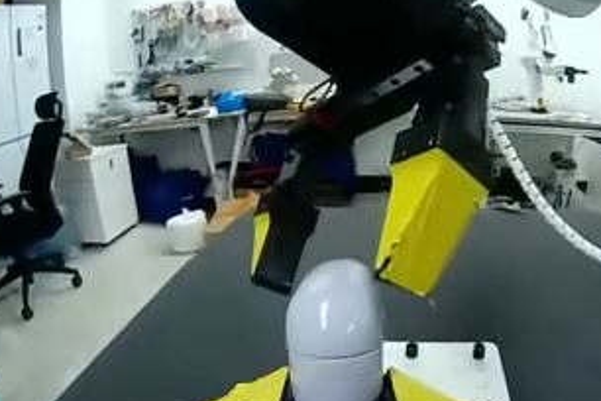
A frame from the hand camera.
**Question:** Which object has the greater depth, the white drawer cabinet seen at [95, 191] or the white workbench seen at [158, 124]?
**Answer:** I'd go with the white workbench.

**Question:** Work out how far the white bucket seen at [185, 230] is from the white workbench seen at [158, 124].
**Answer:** About 34.5 in.

